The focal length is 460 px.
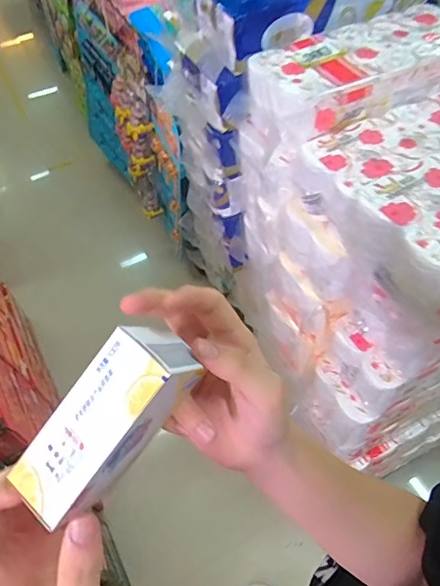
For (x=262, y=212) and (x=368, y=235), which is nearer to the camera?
(x=368, y=235)

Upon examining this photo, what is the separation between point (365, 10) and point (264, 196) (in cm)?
39.1

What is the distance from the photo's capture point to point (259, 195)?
36.99 inches

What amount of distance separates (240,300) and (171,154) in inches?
19.95

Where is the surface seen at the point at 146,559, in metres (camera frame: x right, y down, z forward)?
(-0.199, 0.723, 1.253)

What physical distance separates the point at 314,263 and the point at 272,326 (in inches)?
11.76

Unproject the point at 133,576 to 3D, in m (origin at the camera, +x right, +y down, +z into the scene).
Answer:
(-0.233, 0.765, 1.247)

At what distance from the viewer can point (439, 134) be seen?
0.799 meters

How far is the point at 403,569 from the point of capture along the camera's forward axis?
369 mm

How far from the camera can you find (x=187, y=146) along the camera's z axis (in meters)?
1.136

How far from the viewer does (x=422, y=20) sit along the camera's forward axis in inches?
35.22

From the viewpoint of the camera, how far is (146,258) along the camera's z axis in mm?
2601

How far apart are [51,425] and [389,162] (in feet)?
2.296

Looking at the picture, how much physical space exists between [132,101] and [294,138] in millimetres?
884

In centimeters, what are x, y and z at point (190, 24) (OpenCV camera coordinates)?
(-5.6, -52.7, 92.4)

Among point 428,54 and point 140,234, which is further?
point 140,234

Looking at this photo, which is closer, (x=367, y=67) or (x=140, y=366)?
(x=140, y=366)

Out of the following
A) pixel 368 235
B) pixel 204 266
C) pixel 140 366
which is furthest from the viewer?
pixel 204 266

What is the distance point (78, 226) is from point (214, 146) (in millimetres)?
1993

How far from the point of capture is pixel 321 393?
102.0cm

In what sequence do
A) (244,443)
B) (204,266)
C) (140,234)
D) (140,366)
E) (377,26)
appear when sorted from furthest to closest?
(140,234), (204,266), (377,26), (244,443), (140,366)

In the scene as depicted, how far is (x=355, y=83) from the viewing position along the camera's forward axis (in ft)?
2.530

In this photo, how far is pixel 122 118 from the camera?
5.269 feet
